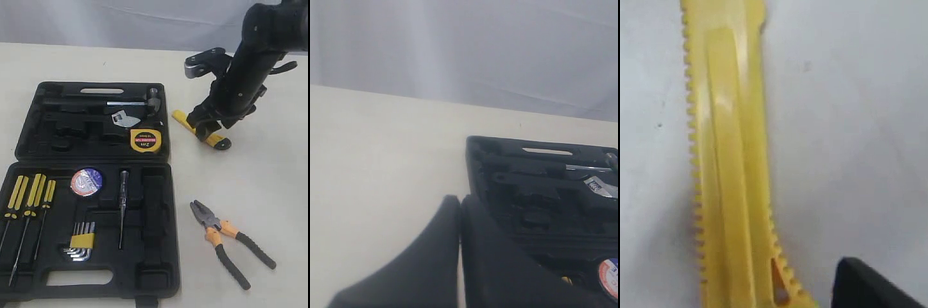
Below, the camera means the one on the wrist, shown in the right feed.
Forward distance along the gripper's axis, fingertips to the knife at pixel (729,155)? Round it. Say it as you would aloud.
Three centimetres

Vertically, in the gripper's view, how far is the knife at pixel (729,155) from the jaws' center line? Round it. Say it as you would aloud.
Up three centimetres

